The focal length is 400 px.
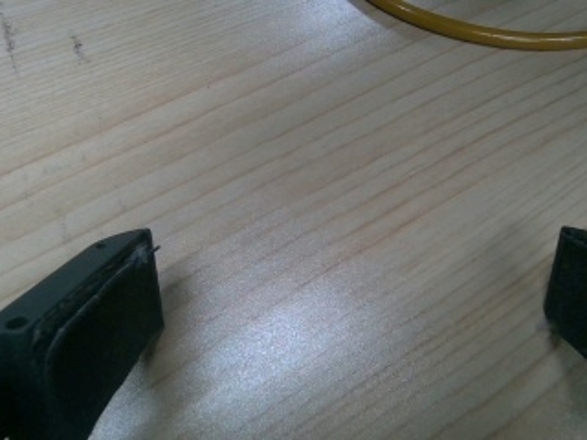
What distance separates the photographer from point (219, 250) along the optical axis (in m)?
0.12

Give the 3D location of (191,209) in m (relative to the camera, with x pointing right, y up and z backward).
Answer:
(-0.032, 0.003, -0.127)

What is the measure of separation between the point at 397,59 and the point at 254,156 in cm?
6.7

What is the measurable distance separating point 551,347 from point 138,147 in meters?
0.14

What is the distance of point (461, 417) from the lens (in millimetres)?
99

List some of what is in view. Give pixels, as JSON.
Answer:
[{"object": "curved yellow ring", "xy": [516, 33]}]

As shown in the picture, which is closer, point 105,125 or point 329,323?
point 329,323

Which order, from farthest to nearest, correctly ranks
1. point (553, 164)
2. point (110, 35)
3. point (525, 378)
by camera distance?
point (110, 35), point (553, 164), point (525, 378)

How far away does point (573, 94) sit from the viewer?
0.14 m

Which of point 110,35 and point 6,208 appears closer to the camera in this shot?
point 6,208

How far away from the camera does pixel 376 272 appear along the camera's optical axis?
116mm

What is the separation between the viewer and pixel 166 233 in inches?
4.90

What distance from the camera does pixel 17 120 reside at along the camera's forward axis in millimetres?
145

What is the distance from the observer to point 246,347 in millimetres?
109

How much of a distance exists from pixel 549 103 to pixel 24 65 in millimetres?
196

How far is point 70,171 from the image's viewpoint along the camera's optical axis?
13.5 cm

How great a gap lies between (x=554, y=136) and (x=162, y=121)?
13.5cm

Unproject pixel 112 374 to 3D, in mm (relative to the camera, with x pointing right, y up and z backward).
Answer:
(-33, -29, -74)
